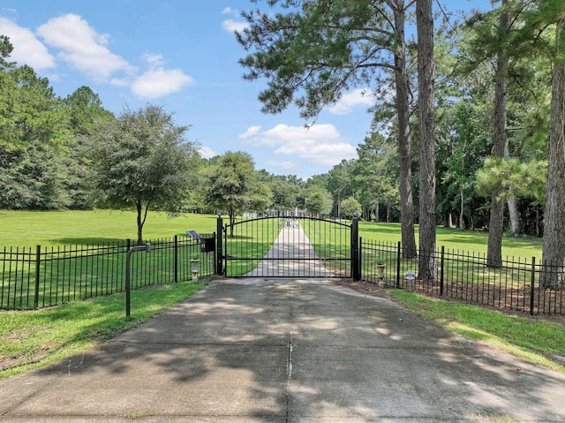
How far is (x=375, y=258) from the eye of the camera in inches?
581

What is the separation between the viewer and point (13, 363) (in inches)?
162

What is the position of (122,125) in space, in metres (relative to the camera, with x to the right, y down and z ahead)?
(-7.30, -3.90, 16.47)

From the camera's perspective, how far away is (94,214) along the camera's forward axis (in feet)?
138

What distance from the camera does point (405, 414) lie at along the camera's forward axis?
305cm

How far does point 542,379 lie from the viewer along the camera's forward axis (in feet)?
12.7

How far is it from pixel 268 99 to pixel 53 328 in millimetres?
8966

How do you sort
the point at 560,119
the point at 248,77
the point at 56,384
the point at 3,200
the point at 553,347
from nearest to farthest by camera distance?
the point at 56,384 → the point at 553,347 → the point at 560,119 → the point at 248,77 → the point at 3,200

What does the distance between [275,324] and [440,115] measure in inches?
530

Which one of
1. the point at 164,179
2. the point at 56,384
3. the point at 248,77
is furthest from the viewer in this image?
the point at 164,179

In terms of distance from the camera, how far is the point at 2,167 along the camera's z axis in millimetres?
42531

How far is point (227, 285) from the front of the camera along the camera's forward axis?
8.37 metres

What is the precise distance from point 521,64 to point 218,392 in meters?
11.7

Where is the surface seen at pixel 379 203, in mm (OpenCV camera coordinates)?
(18257, -1501, 68312)

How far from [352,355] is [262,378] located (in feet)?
4.09

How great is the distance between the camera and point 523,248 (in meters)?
20.8

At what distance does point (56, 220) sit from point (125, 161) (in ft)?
66.5

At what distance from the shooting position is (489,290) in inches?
351

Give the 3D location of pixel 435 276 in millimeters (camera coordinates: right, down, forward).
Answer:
(3970, 1693, 9375)

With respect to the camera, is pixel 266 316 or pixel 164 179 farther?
pixel 164 179

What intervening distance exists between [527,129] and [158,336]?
11.1 metres

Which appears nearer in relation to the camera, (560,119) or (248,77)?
(560,119)

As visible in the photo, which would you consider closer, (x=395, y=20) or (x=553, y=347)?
(x=553, y=347)
